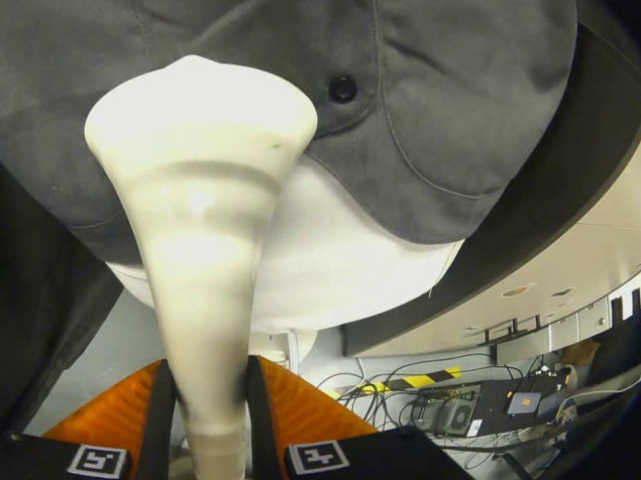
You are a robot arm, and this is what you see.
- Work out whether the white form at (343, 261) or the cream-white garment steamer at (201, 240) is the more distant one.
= white form
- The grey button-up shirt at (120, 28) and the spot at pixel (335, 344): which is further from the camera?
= spot at pixel (335, 344)
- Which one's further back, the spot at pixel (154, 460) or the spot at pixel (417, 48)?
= spot at pixel (417, 48)
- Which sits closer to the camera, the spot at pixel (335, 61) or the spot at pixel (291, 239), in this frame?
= spot at pixel (335, 61)
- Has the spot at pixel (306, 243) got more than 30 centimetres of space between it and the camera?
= no
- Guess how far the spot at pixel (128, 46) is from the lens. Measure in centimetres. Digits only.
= 11.1
